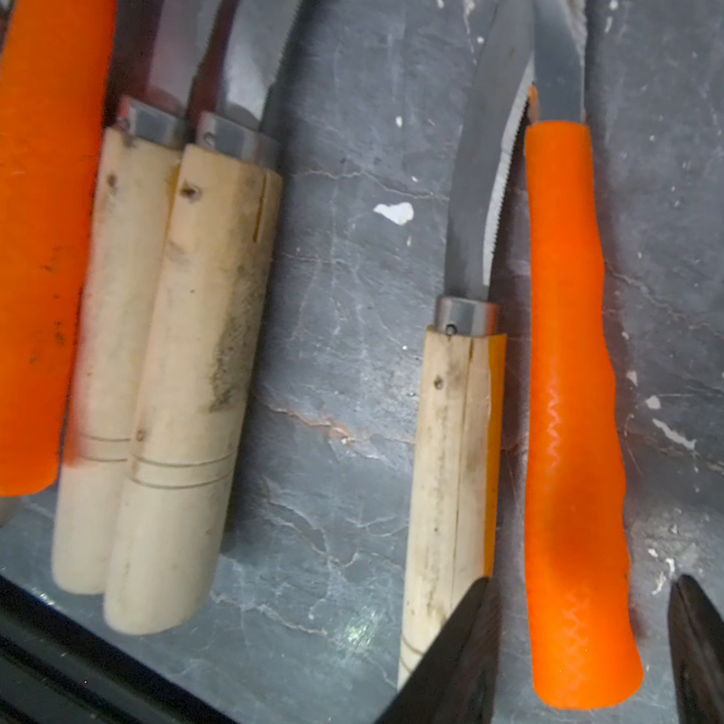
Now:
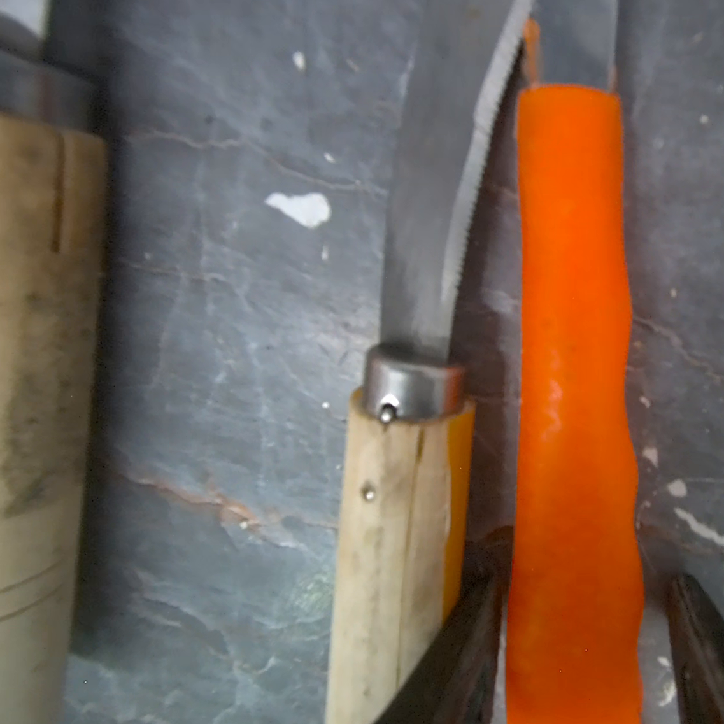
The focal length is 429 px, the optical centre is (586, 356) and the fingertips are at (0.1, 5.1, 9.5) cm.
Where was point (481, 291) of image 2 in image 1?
[509, 261]
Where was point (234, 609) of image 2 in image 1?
[332, 511]
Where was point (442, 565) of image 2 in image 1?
[486, 441]
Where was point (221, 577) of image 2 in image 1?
[325, 485]
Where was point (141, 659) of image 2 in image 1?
[263, 555]
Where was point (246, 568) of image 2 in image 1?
[343, 476]
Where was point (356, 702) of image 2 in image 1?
[429, 538]
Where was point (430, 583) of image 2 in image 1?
[478, 452]
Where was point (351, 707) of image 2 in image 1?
[426, 542]
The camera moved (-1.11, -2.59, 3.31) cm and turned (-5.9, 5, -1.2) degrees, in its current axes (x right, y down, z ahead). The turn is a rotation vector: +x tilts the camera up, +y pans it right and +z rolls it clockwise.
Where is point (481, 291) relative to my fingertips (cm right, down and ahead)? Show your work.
Same point in image 1: (509, 261)
Lens distortion: small
Corrected for the turn = (509, 261) rotated by (5.9, -5, 1.2) degrees = (469, 209)
Disparity in y = 209 - 291 = -82 px
Pixels from centre = 209 - 356 = -147 px
Depth = (focal length × move down - pixels from centre × move ahead) / disparity = (429 × (-2.59) - (-147) × 3.31) / (-82) = (-1111.11 - (-486.57)) / (-82) = -624.54 / (-82) = 7.6 cm
Right of the camera = (x - centre x) × depth / focal length = (481 - 586) × 7.6 / 429 = -1.9 cm
Down from the camera = (y - centre y) × depth / focal length = (291 - 356) × 7.6 / 429 = -1.2 cm
From the fingertips = (right, down, depth) - fingertips = (-1.9, -1.2, 7.6) - (0.1, 5.1, 9.5) = (-2.0, -6.3, -1.9) cm
Would closing now pinch that exact spot? no
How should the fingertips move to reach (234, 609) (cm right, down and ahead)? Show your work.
Same point in image 1: (332, 511)
Lens distortion: small
Corrected for the turn = (332, 511) rotated by (5.9, -5, 1.2) degrees = (285, 464)
Disparity in y = 464 - 609 = -145 px
Pixels from centre = 464 - 356 = 108 px
Depth = (focal length × move down - pixels from centre × move ahead) / disparity = (429 × (-2.59) - 108 × 3.31) / (-145) = (-1111.11 - 357.48) / (-145) = -1468.59 / (-145) = 10.1 cm
Right of the camera ≈ -8.3 cm
Down from the camera ≈ 5.6 cm
From the fingertips = (right, down, depth) - fingertips = (-8.3, 5.6, 10.1) - (0.1, 5.1, 9.5) = (-8.4, 0.5, 0.6) cm
Would closing now pinch that exact spot? no
